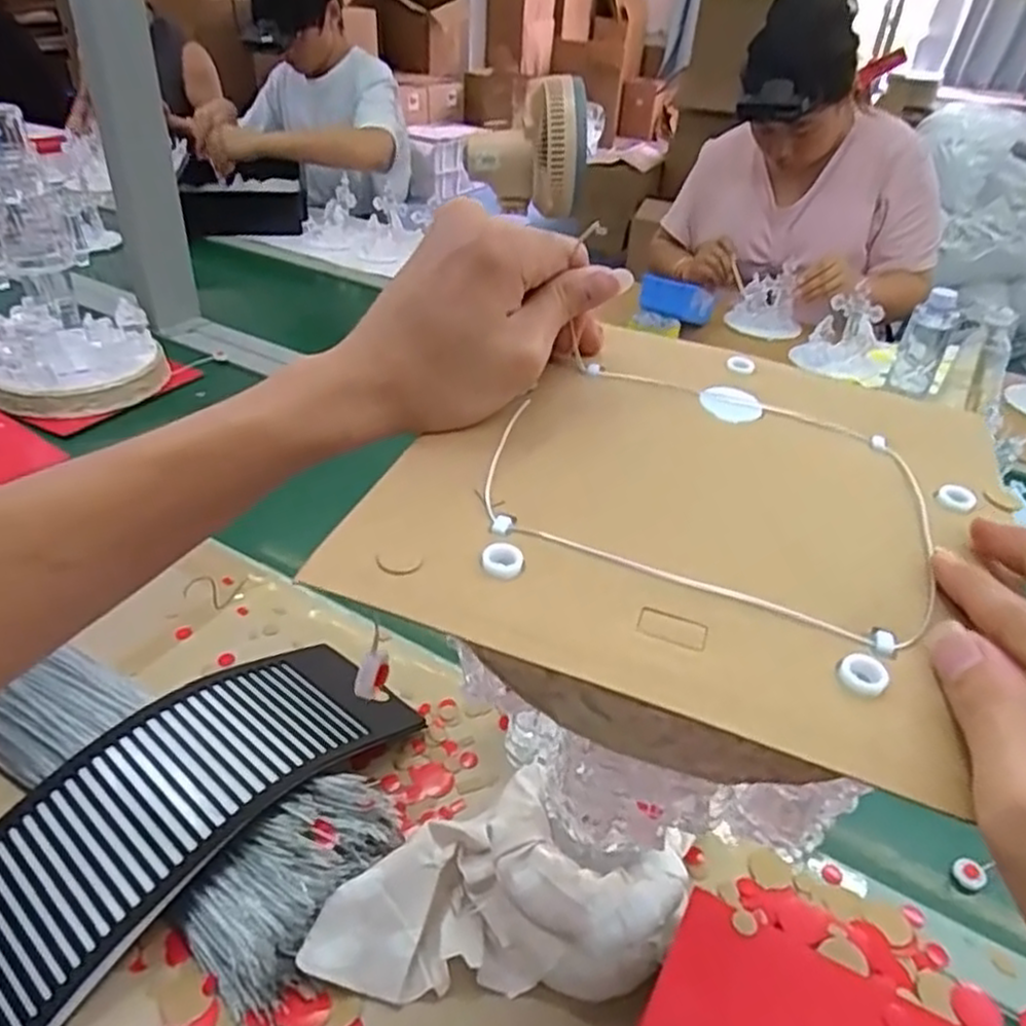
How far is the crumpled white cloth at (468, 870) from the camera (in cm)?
45.7
